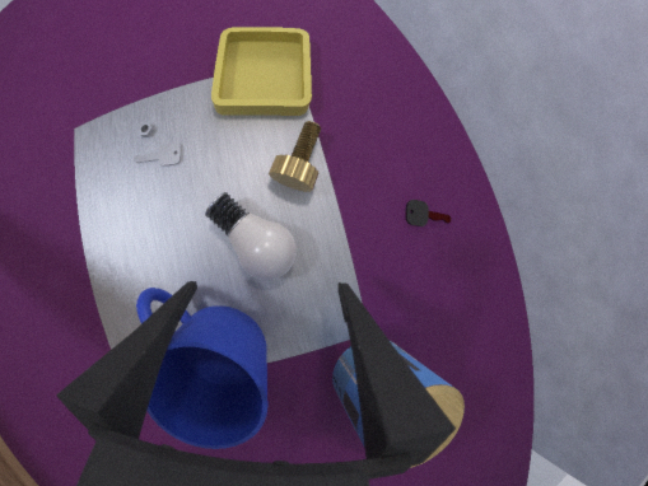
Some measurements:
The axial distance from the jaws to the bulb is 0.027 meters.
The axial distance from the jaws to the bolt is 0.057 meters.
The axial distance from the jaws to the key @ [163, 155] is 0.084 meters.
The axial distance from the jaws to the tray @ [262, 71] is 0.132 meters.
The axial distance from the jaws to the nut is 0.091 meters.
